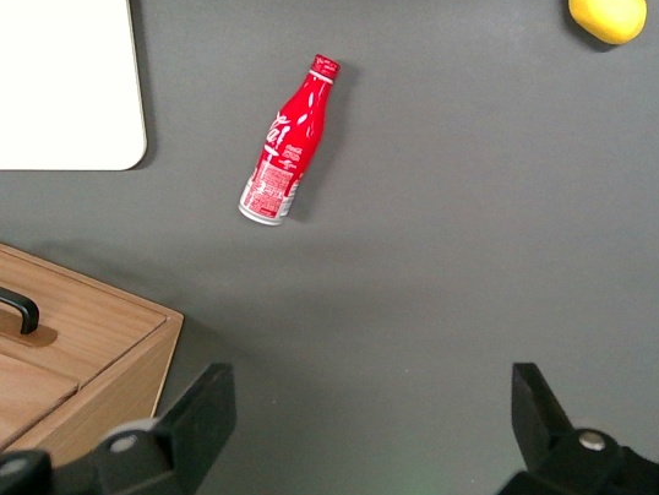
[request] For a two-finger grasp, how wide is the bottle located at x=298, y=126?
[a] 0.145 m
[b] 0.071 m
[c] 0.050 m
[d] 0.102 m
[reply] [c]
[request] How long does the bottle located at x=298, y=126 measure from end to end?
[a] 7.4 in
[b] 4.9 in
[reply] [a]
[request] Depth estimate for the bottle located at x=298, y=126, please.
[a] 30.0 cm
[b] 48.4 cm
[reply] [b]
